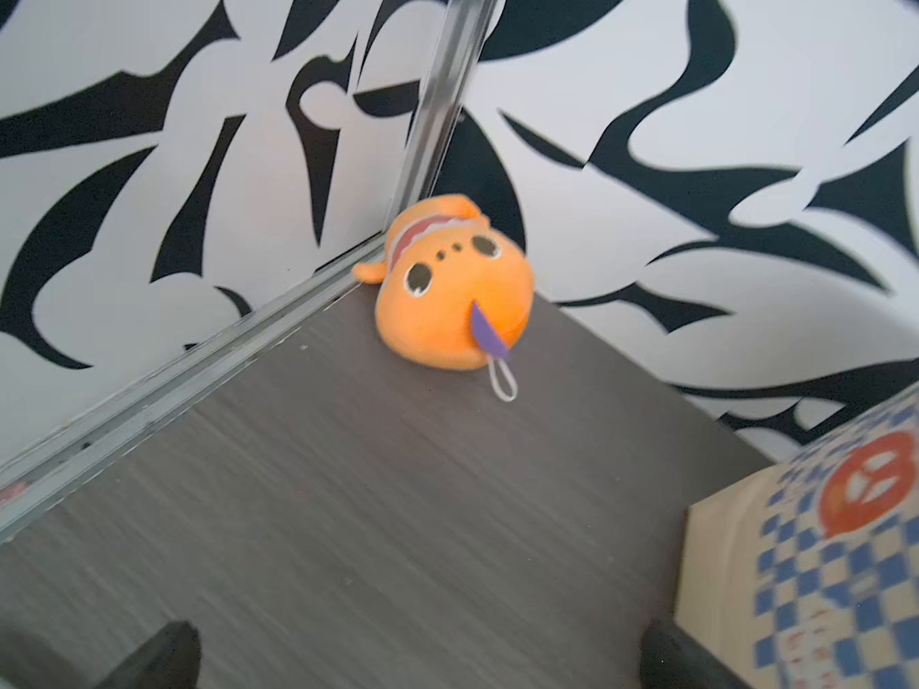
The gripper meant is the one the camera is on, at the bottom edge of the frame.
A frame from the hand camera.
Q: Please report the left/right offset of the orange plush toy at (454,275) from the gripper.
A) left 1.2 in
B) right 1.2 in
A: B
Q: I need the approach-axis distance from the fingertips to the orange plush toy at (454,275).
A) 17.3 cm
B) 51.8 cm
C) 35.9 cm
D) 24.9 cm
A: D
